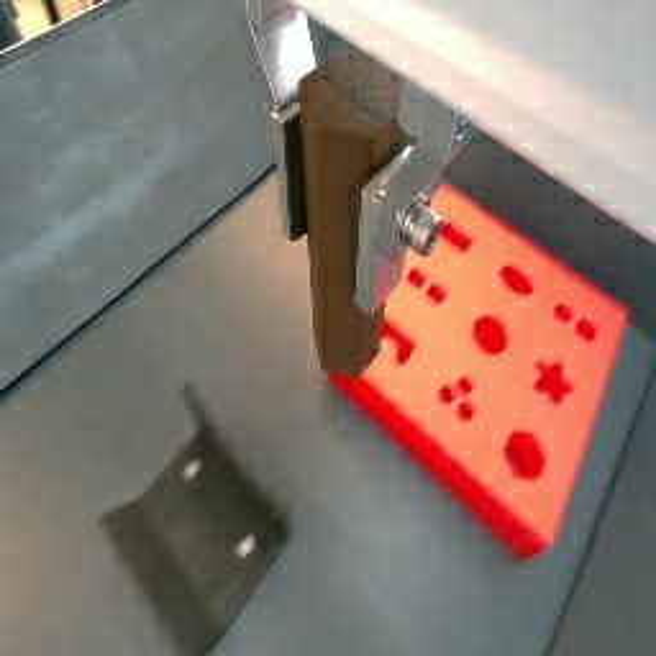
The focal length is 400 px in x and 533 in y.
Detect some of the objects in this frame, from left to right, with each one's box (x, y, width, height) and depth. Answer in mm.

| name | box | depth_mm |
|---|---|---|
| black metal bracket | [102, 387, 185, 269] | 355 |
| red shape board | [331, 184, 297, 375] | 391 |

